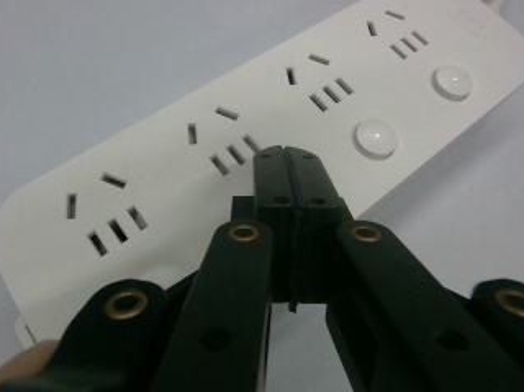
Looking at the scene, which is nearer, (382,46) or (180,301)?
(180,301)

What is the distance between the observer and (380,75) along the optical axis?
0.139 meters

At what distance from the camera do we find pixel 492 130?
0.169 meters

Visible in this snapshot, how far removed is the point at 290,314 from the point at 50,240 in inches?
3.20

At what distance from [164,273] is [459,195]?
4.99 inches

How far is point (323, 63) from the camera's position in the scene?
0.141 metres

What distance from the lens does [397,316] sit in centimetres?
5.6

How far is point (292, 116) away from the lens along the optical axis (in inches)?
5.01

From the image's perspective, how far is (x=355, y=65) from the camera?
5.50 inches

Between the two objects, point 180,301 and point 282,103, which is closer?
point 180,301

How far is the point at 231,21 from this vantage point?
18.2 cm

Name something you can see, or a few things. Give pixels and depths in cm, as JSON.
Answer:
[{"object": "round button", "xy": [376, 137], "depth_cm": 12.5}, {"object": "power strip", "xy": [157, 174], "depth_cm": 11.1}]

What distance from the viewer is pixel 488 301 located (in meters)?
0.061

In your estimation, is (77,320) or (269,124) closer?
(77,320)

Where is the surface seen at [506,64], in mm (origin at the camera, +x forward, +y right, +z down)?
(145, 100, -54)

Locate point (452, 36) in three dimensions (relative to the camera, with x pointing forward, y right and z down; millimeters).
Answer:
(149, 80, -67)

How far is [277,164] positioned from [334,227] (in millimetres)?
26

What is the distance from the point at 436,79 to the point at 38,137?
0.162 m
